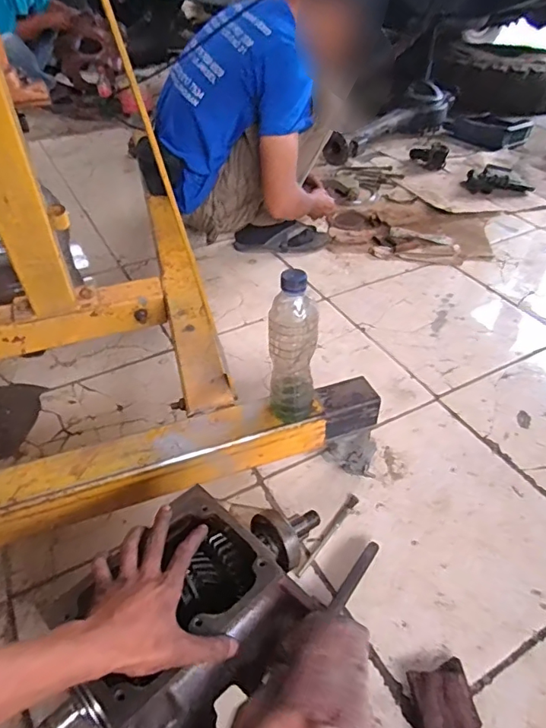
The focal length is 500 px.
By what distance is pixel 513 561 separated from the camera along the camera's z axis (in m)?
0.75

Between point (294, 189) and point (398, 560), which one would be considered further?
point (294, 189)

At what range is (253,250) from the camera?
4.653ft

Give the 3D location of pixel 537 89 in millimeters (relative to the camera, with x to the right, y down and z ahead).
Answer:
(1242, -1292, 2358)

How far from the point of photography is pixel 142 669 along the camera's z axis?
16.45 inches

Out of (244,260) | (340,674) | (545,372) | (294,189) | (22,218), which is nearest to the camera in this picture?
(340,674)

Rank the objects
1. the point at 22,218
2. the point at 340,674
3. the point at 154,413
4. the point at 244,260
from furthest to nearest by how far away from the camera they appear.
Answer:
1. the point at 244,260
2. the point at 154,413
3. the point at 22,218
4. the point at 340,674

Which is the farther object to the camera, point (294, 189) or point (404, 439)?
point (294, 189)

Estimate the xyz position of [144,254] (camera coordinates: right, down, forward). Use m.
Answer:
(-0.363, -0.307, 1.413)

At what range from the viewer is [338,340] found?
1128mm

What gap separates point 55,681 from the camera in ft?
1.19

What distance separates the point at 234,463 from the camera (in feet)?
2.38

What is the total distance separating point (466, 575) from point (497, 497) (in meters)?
0.17

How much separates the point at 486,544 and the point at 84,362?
0.84 metres

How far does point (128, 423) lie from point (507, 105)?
8.088ft

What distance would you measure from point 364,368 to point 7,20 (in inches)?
91.01

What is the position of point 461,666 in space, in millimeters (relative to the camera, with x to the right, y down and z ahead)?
(240, 385, 638)

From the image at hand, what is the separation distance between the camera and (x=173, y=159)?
1204mm

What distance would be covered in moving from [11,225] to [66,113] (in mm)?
2129

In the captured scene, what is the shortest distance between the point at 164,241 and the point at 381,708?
96.0cm

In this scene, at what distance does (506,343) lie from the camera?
3.696 ft

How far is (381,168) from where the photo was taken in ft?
6.11
